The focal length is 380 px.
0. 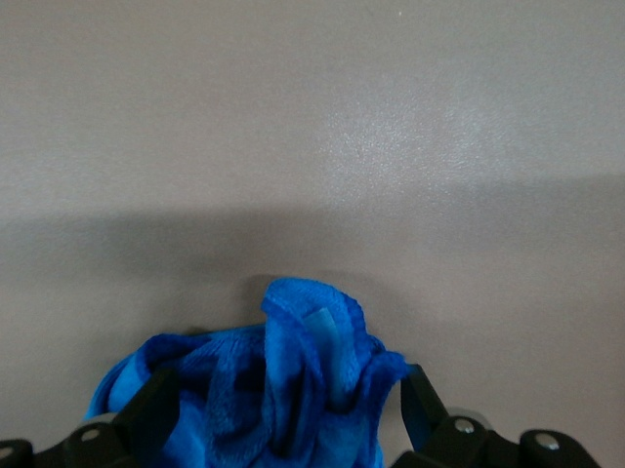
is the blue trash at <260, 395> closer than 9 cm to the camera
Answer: No.
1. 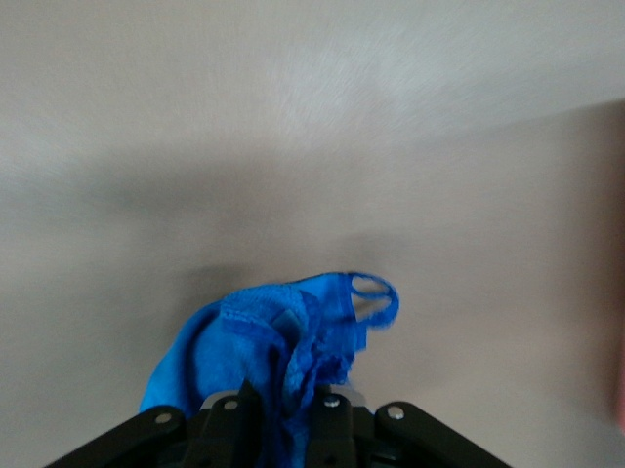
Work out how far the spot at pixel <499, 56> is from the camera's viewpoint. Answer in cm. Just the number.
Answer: 17.5
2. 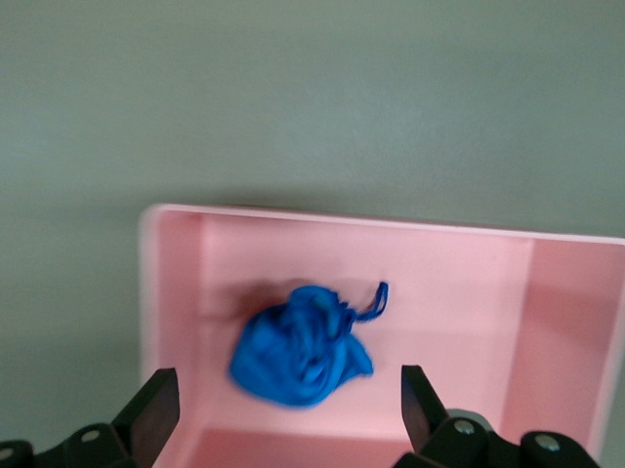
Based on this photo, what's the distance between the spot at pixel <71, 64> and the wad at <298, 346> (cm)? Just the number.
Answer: 29.8
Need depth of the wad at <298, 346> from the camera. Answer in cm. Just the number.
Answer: 31.3
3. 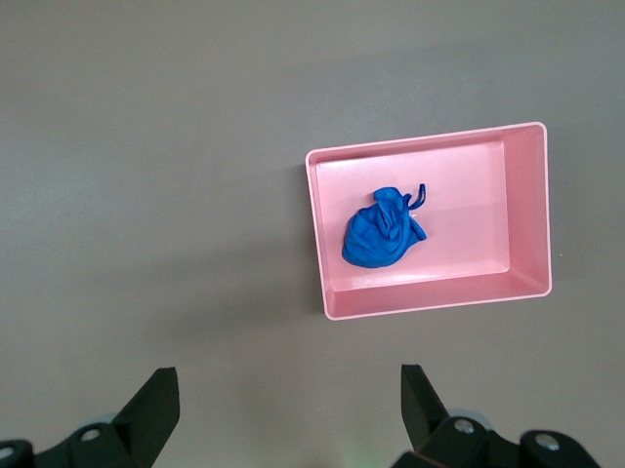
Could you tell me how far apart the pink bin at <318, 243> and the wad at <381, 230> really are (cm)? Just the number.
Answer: 10.5
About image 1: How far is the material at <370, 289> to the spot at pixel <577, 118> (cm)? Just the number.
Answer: 13.4
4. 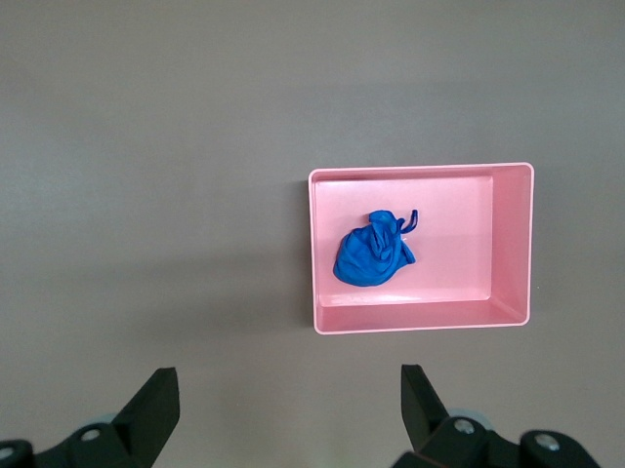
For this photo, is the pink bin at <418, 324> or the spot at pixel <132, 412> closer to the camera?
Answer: spot at pixel <132, 412>
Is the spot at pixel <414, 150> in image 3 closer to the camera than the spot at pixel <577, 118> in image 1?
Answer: No.
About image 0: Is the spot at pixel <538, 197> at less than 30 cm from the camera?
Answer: Yes.
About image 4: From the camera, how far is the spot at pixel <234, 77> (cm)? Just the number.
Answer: 60.4
